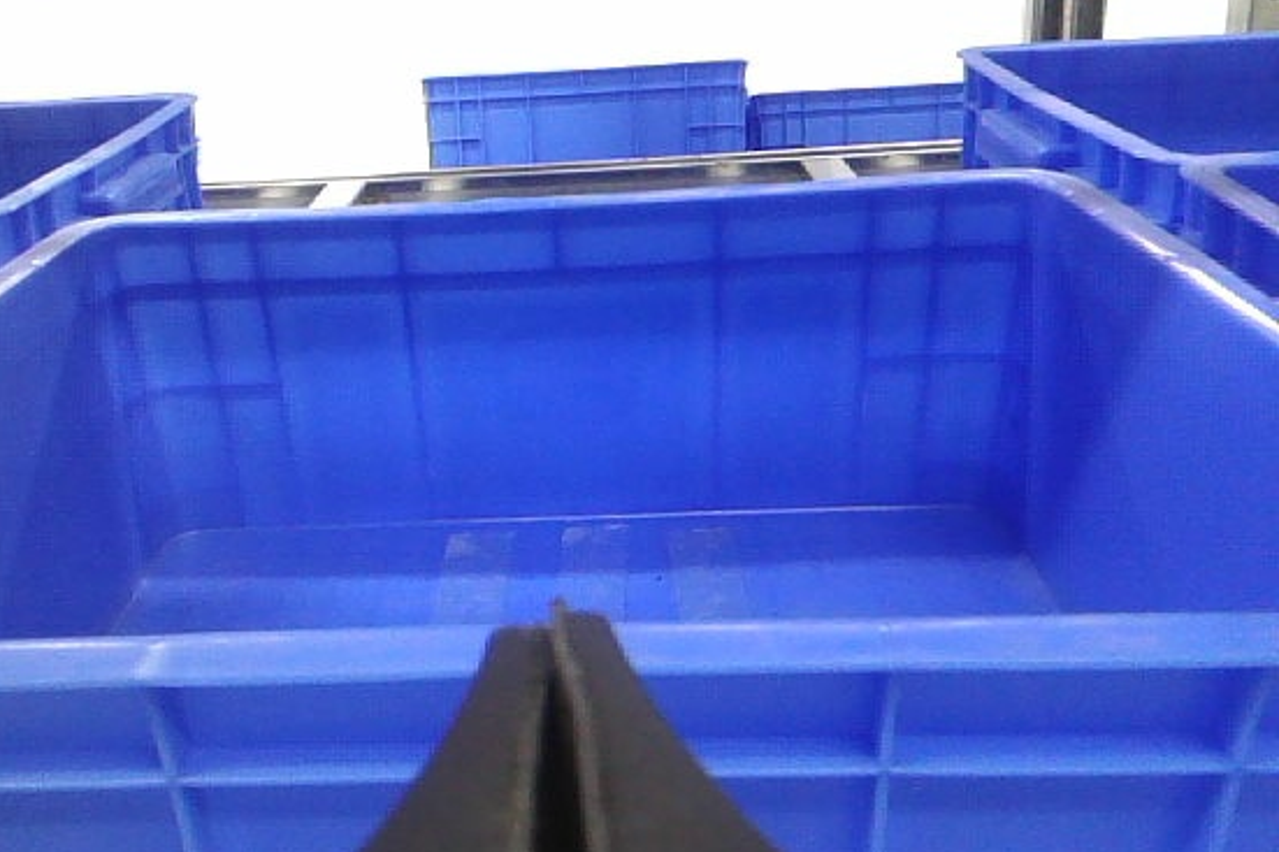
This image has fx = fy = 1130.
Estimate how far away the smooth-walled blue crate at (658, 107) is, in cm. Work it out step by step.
True size: about 39.4 cm
Edges: (429, 124), (746, 105)
Size in the image = sqrt((746 - 429)^2 + (124 - 105)^2) = 318 px
Depth = focal length * true size / size in the image = 1130 * 39.4 / 318 = 140.0 cm
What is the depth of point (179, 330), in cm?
51.2
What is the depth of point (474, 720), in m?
0.092
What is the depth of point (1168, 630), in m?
0.199
